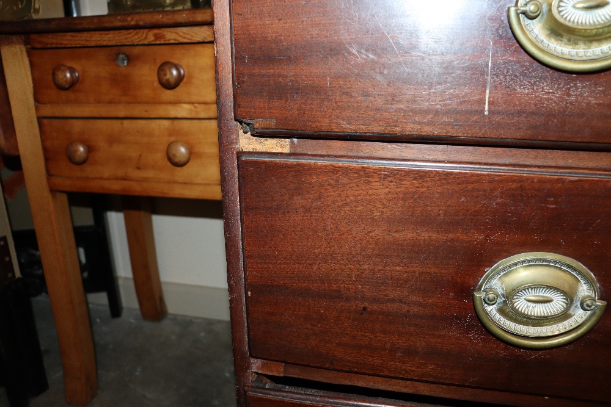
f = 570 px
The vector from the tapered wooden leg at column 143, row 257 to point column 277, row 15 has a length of 83.5 cm.
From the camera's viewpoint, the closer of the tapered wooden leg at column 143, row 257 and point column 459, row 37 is point column 459, row 37.
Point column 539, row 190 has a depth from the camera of 50.4 cm.
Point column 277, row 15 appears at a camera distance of 50.9 cm.
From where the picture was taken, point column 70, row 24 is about 75.5 cm away.
